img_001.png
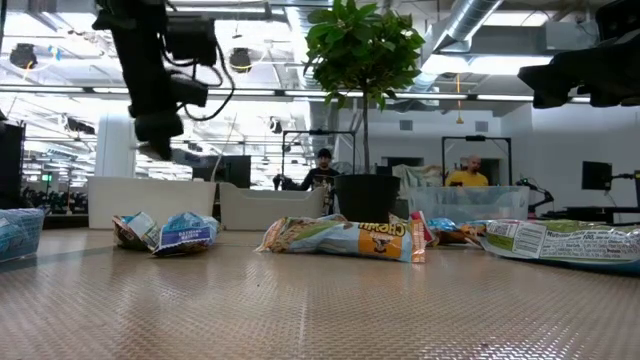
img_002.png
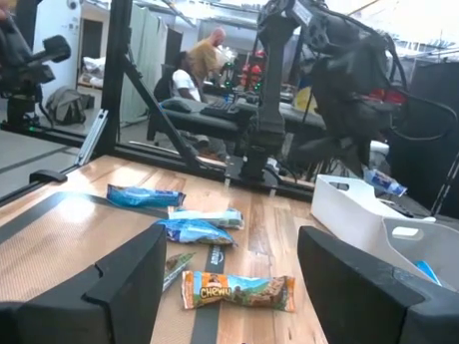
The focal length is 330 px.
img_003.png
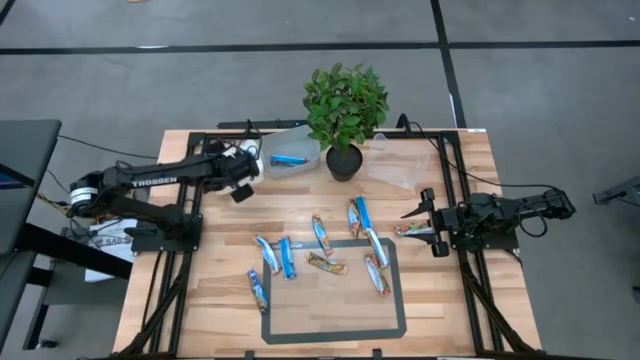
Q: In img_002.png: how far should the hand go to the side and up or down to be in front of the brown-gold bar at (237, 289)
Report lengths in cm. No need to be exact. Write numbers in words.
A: Three centimetres to the right / eighteen centimetres down
